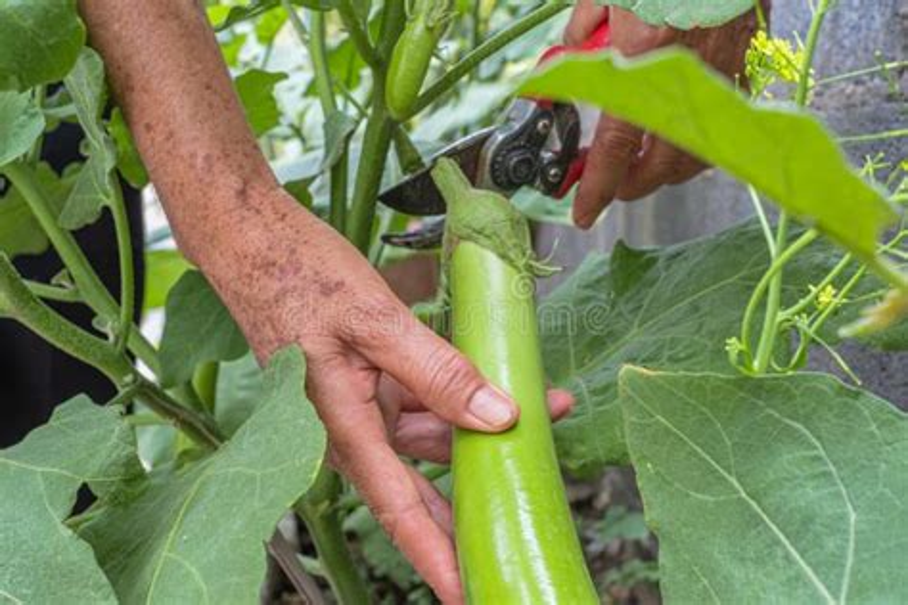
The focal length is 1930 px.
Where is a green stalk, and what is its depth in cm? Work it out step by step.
Position in the image: (125, 268)
Edge pixels: (115, 179), (125, 349)
Apparent size = √((125 − 115)² + (349 − 179)²) = 170 px
Physical size ≈ 8.0 cm
Depth = focal length × physical size / apparent size = 1930 × 8.0 / 170 = 90.8 cm
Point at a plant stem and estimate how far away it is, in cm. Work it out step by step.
Position in the image: (328, 113)
Edge pixels: (315, 12), (341, 230)
Apparent size = √((341 − 315)² + (230 − 12)²) = 220 px
Physical size ≈ 11.6 cm
Depth = focal length × physical size / apparent size = 1930 × 11.6 / 220 = 101.8 cm
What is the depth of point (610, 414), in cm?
87.7
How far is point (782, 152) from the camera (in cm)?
58.0
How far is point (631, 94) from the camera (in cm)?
57.9
